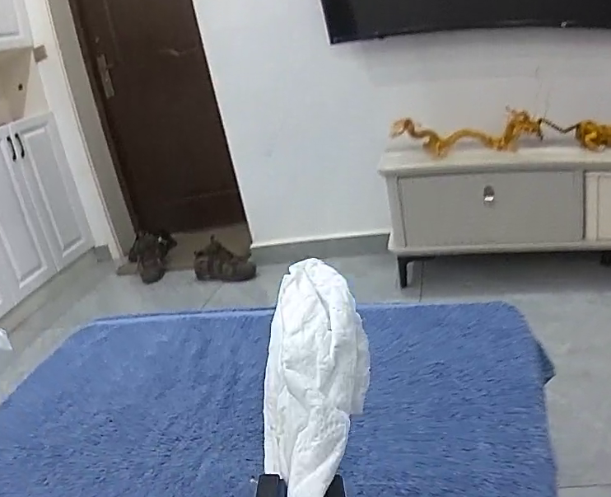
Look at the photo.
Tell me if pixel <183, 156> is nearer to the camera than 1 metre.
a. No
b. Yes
a
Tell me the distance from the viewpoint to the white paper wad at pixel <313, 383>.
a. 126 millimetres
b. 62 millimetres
a
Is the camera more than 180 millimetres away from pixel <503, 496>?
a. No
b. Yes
b
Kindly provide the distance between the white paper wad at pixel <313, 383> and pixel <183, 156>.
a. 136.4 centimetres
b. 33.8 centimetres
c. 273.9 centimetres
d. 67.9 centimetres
c
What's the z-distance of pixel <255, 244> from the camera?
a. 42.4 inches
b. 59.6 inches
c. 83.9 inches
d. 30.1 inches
c
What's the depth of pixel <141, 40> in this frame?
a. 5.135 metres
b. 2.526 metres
b
